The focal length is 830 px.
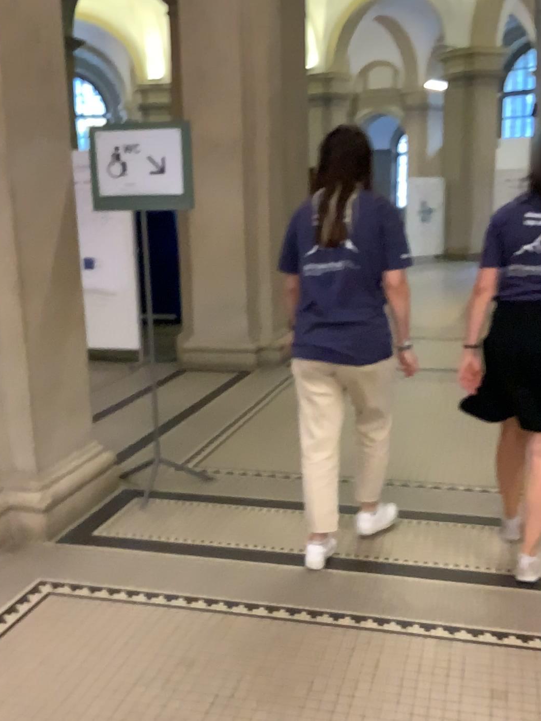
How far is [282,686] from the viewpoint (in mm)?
2507

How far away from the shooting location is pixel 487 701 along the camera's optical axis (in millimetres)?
2400

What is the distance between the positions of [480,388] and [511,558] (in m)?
0.73

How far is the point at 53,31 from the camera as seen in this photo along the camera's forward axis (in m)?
3.85

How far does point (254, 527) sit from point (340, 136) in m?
1.73

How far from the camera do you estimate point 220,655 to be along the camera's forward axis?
269 centimetres

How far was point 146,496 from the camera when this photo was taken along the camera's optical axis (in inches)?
164

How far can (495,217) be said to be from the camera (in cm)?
315

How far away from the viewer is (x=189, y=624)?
2.91 metres

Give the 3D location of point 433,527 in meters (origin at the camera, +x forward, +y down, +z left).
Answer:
(3.74, 0.75, -0.73)

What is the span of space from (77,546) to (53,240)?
1.40 meters

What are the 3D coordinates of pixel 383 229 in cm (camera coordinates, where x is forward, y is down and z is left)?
(313, -49, -42)

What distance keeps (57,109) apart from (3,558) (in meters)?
2.03

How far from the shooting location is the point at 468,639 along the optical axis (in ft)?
9.03

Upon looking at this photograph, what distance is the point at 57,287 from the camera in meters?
3.94

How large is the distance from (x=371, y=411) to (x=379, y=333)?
385mm

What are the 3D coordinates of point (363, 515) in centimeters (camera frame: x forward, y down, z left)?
(358, 67, -40)
